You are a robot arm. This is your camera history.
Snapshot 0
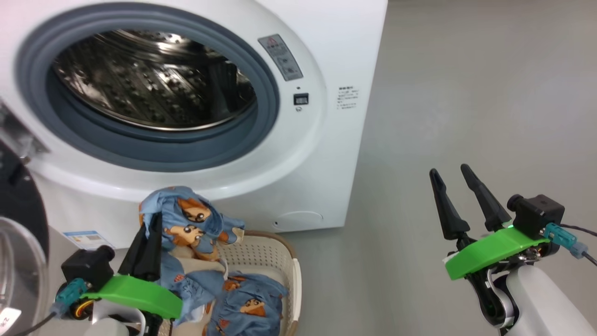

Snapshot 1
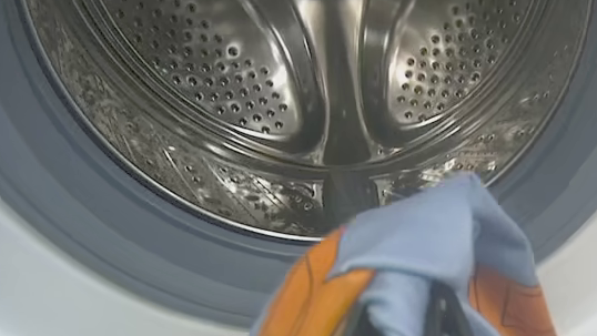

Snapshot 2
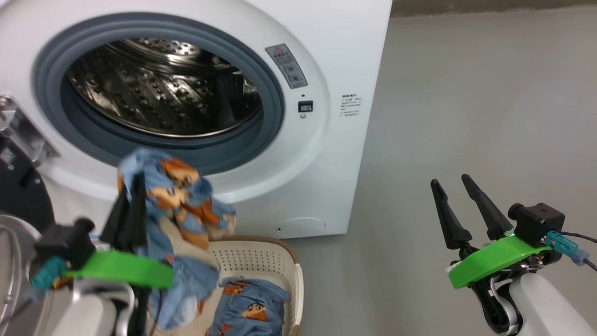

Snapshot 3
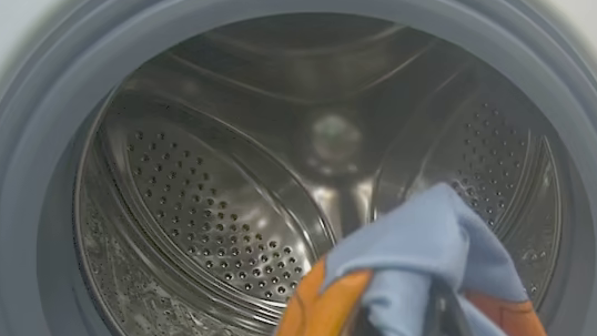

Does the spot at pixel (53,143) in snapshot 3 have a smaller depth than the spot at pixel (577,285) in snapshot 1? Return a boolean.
true

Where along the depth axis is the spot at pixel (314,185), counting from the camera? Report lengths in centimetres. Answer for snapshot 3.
59.2 cm

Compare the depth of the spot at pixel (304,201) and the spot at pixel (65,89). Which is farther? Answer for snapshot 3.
the spot at pixel (304,201)

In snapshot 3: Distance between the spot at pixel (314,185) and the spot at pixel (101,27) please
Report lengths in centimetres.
38.0 cm

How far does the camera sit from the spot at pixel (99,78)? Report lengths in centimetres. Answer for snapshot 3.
23.5 cm

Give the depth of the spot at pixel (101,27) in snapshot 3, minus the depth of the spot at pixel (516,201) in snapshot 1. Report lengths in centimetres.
-6.5 cm

